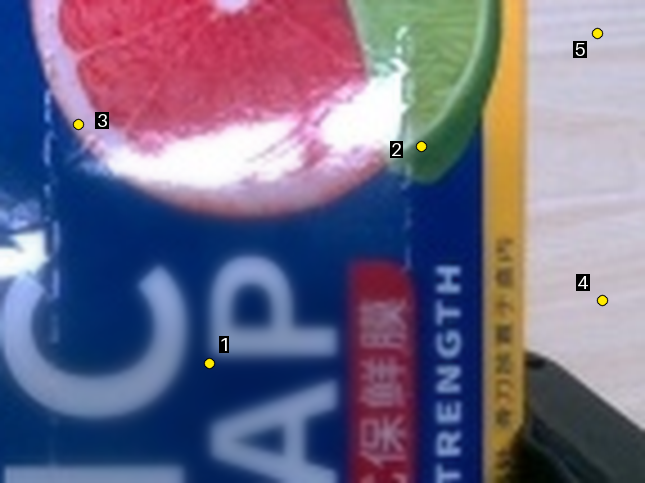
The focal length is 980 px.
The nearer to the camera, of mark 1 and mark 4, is mark 1.
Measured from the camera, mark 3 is eighty-three millimetres away.
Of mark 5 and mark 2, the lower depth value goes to mark 2.
